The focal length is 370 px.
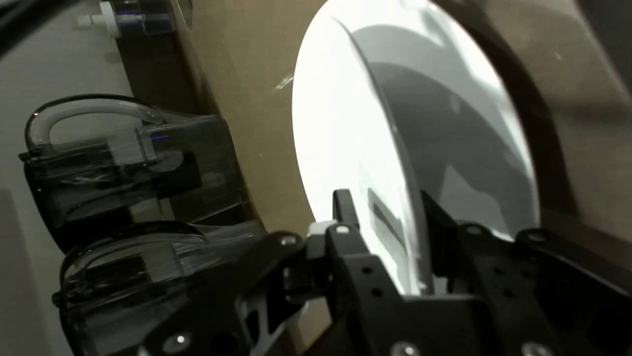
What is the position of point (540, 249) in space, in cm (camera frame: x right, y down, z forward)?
(6.8, 2.2, 11.3)

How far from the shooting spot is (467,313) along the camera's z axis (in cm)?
8.7

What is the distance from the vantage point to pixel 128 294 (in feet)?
1.462

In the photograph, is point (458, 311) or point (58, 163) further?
point (58, 163)

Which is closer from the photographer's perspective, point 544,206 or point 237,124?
point 544,206

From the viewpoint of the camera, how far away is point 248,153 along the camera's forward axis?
19.72 inches

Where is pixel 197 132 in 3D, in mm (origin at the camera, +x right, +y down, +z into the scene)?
(-175, -68, 554)

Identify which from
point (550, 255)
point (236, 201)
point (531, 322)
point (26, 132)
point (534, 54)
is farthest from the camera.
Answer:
point (236, 201)

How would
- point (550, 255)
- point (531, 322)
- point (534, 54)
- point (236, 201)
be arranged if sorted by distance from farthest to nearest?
1. point (236, 201)
2. point (534, 54)
3. point (550, 255)
4. point (531, 322)

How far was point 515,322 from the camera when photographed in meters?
0.077

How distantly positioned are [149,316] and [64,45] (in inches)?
21.74

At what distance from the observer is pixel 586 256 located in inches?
4.28

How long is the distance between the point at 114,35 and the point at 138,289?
45.8cm

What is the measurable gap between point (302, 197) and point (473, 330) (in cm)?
29.8

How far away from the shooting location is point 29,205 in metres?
0.603

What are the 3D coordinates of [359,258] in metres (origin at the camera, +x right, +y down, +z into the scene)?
(0.012, 0.022, 0.102)

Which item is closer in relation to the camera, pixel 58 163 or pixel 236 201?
pixel 58 163

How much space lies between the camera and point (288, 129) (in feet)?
1.175

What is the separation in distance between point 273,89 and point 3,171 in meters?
0.530

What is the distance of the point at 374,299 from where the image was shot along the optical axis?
8.5cm

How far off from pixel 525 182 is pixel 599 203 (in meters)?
0.024

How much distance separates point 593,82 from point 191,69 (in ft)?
2.147

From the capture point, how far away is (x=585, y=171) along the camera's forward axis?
0.433 feet
